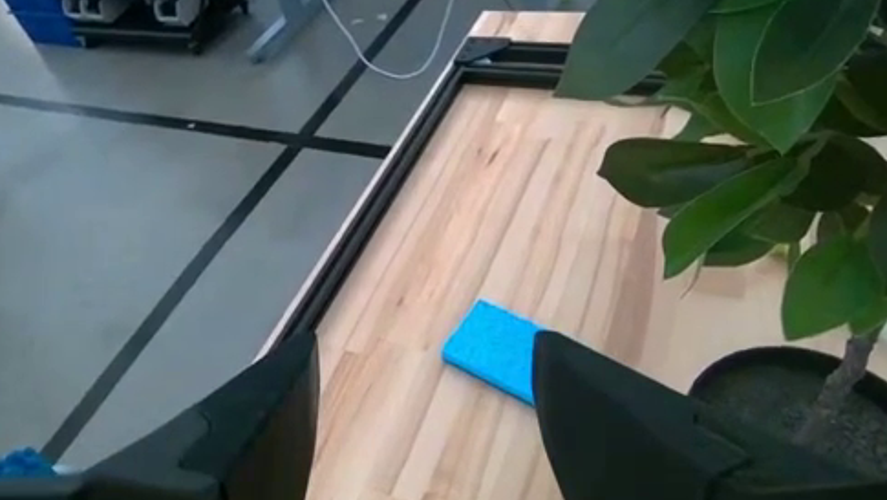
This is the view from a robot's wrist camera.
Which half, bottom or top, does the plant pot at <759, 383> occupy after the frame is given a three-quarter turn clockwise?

top

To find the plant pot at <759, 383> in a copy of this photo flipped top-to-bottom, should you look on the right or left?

right

